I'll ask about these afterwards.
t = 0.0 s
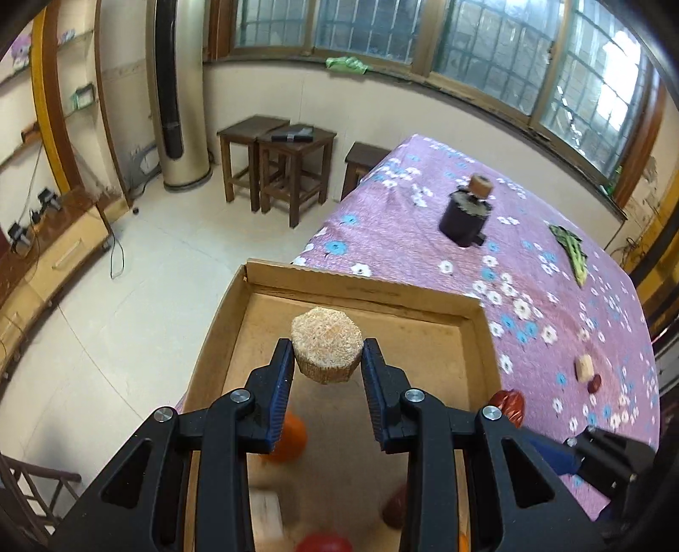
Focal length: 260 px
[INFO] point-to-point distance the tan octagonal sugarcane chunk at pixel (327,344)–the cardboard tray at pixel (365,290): 9.9 cm.
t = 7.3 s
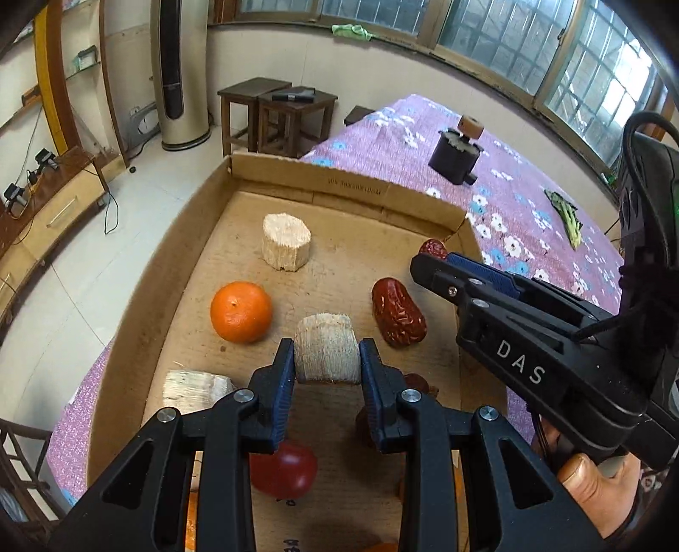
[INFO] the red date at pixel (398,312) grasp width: 2.6 cm.
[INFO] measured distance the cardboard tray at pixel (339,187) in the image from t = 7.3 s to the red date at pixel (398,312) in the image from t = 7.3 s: 10.7 cm.
